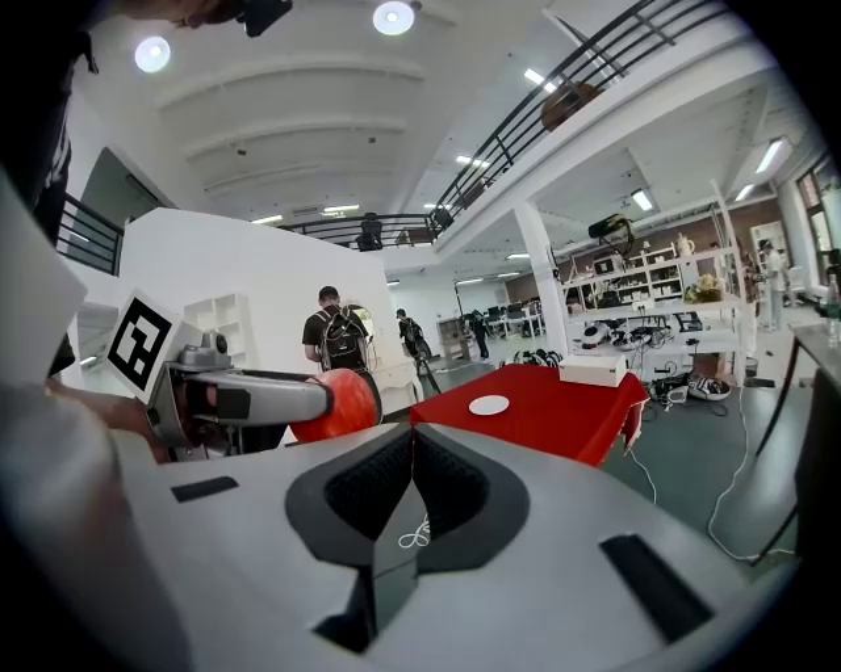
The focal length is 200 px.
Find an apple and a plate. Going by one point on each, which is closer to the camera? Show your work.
Apple: pixel (340, 404), depth: about 15.5 cm
Plate: pixel (489, 407), depth: about 72.3 cm
Compare the depths: 15.5 < 72.3
Closer: apple
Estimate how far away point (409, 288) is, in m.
5.417
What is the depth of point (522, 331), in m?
6.274
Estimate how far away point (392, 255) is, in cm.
408.5
